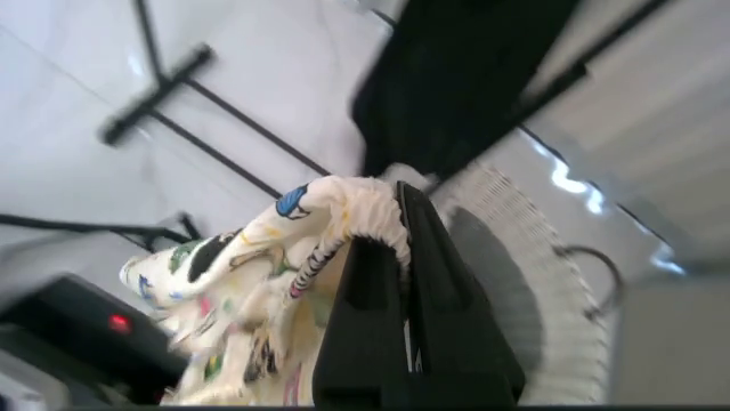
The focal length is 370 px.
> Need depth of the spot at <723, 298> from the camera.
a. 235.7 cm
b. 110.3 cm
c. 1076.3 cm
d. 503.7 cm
b
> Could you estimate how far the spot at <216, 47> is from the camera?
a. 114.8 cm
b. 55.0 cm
a
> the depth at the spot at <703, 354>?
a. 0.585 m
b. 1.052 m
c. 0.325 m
b
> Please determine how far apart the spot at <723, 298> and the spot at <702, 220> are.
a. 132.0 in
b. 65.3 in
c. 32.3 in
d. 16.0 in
d
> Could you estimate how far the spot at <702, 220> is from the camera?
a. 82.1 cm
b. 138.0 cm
b
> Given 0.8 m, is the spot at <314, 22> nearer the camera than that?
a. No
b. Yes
a
